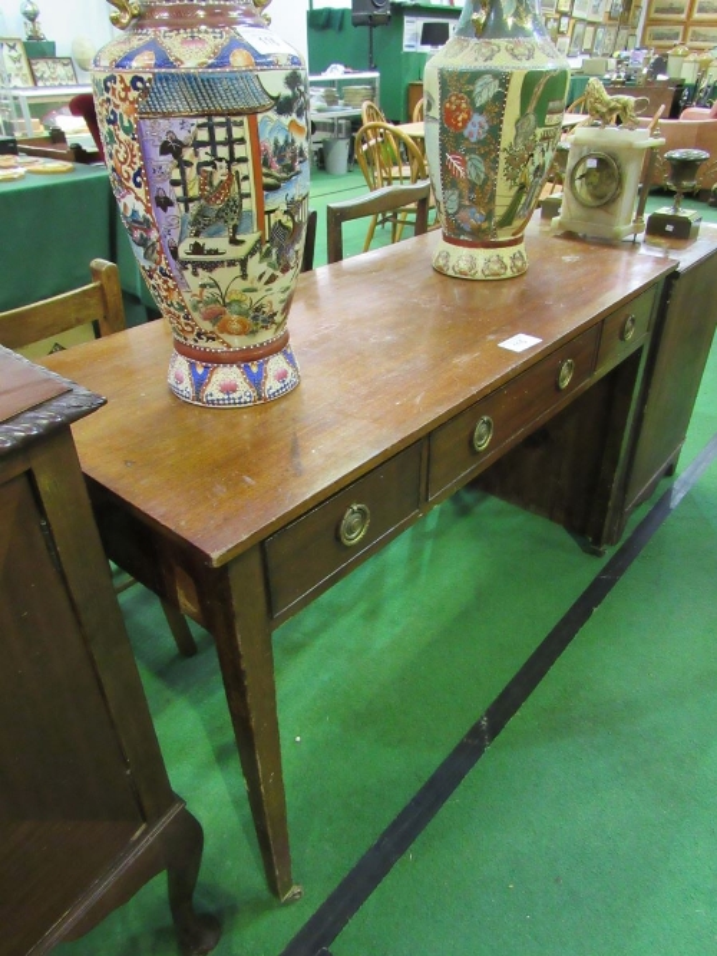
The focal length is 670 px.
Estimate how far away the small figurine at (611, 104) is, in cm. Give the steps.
Endpoints: (582, 97), (638, 120)
True span: about 11.2 cm
Span in the image = sqrt((638 - 582)^2 + (120 - 97)^2) = 61 px
Distance from the camera = focal length * true span / span in the image = 670 * 11.2 / 61 = 123.0 cm
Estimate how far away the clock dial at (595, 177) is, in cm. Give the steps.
Endpoints: (595, 152), (595, 208)
True span: about 11.1 cm
Span in the image = 208 - 152 = 56 px
Distance from the camera = focal length * true span / span in the image = 670 * 11.1 / 56 = 132.8 cm
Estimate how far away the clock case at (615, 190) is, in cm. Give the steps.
Endpoints: (620, 126), (596, 240)
True span: about 22.7 cm
Span in the image = sqrt((620 - 596)^2 + (240 - 126)^2) = 116 px
Distance from the camera = focal length * true span / span in the image = 670 * 22.7 / 116 = 131.1 cm
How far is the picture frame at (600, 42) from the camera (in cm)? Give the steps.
Endpoints: (601, 23), (600, 56)
True span: about 40.5 cm
Span in the image = sqrt((601 - 600)^2 + (56 - 23)^2) = 33 px
Distance from the camera = focal length * true span / span in the image = 670 * 40.5 / 33 = 822.3 cm
